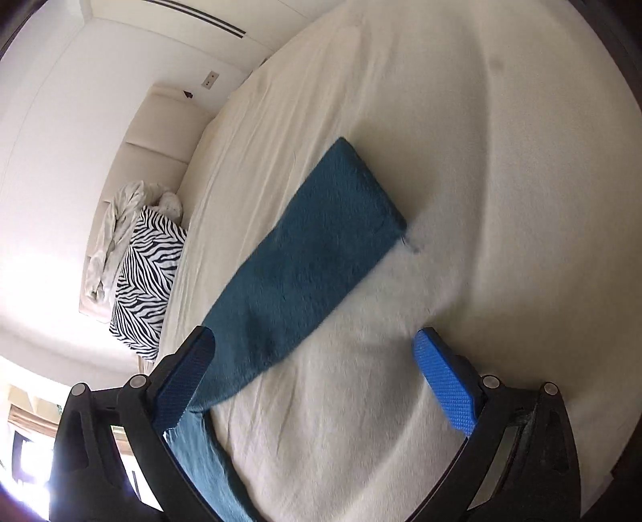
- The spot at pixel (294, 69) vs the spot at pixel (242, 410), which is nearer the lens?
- The spot at pixel (242, 410) is in front.
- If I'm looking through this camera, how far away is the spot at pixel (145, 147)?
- Depth: 136.1 centimetres.
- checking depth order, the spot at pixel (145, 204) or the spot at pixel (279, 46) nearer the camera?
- Closer: the spot at pixel (145, 204)
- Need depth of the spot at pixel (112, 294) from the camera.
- That's 86.5 centimetres.
